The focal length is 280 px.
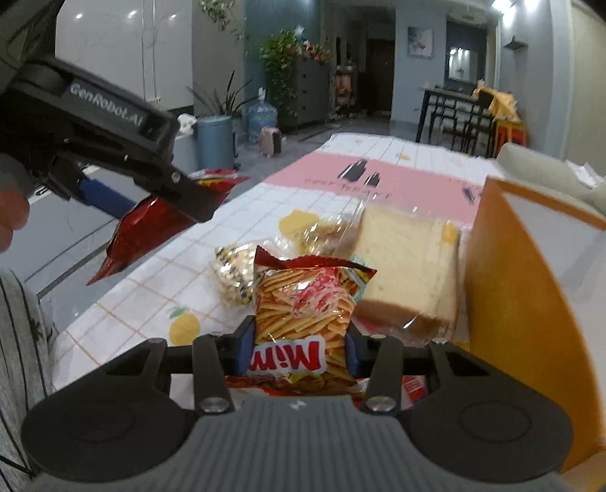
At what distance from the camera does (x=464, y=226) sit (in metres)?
0.36

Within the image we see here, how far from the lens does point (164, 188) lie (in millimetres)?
128

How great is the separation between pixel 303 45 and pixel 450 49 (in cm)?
272.4

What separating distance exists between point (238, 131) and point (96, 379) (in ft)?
8.84

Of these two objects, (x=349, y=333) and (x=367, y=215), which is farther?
(x=367, y=215)

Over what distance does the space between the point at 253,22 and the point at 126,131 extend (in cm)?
288.6

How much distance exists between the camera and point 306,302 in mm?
120

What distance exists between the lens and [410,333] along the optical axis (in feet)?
0.64

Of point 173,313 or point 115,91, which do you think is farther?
point 173,313

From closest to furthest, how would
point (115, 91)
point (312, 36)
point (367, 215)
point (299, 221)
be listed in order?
point (115, 91), point (367, 215), point (299, 221), point (312, 36)

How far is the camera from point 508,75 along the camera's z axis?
218.7 cm

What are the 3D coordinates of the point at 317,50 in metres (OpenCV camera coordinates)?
(0.239, -2.599, 2.907)

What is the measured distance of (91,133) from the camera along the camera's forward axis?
0.09 metres

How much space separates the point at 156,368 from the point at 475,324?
234 mm

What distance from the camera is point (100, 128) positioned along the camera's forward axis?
8.1 cm

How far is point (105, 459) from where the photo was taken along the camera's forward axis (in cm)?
3.3

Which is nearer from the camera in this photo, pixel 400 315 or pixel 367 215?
pixel 400 315

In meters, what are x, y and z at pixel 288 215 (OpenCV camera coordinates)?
(-0.015, -0.053, 0.373)

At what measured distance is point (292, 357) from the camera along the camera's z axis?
4.19 inches

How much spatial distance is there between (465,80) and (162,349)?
17.420ft

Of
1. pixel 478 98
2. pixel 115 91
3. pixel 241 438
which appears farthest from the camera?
pixel 478 98

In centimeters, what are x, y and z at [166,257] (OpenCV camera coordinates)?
(-14.8, 0.3, 29.3)

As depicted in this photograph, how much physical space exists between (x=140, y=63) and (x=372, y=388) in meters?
2.03
